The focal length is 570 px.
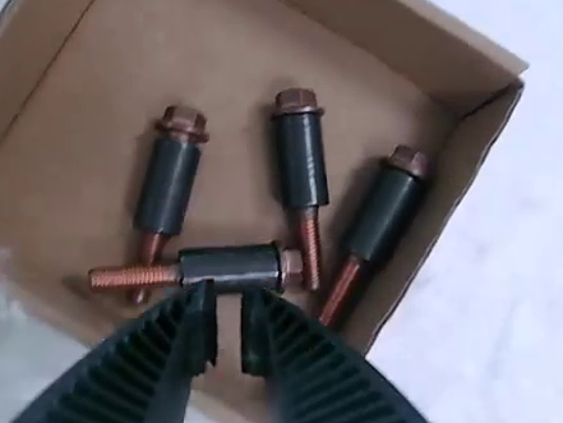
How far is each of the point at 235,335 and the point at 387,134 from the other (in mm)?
96

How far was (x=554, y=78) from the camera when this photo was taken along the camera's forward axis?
0.238 metres

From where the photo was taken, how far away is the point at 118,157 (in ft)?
0.718

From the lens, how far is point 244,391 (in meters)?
0.201

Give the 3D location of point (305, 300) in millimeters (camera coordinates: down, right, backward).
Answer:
(33, 9, -215)

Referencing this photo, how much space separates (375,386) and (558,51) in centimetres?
19.6

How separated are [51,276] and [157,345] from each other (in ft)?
0.394

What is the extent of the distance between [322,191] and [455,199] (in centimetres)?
4.6

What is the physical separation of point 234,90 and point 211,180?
3.7 cm

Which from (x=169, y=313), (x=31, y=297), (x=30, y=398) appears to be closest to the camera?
(x=169, y=313)

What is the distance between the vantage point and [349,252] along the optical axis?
209 mm

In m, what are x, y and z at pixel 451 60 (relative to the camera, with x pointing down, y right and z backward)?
(-0.052, 0.059, -0.204)

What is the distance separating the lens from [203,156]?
8.71 inches

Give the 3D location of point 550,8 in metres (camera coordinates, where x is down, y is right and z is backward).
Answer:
(-0.083, 0.109, -0.241)

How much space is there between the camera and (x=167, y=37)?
0.739 ft

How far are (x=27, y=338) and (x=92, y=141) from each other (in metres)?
0.078

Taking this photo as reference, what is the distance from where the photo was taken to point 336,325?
0.209 metres

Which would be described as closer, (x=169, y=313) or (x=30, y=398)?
(x=169, y=313)

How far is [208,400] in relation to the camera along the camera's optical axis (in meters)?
0.168

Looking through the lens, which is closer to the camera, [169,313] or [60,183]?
[169,313]

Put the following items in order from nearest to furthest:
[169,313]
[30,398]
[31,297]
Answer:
1. [169,313]
2. [31,297]
3. [30,398]

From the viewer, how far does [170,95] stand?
22.3cm

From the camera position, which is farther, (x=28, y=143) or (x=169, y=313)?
(x=28, y=143)
